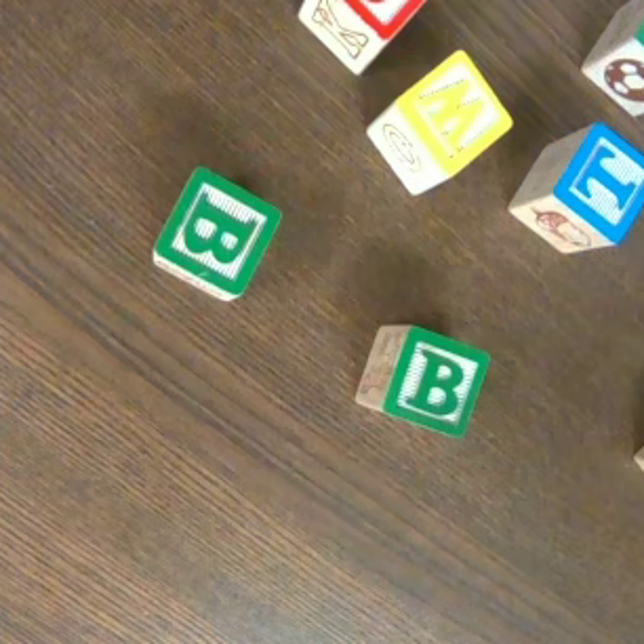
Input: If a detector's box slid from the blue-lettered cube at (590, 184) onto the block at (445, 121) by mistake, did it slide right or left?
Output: left
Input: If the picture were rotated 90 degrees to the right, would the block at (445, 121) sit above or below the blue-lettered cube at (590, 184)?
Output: above
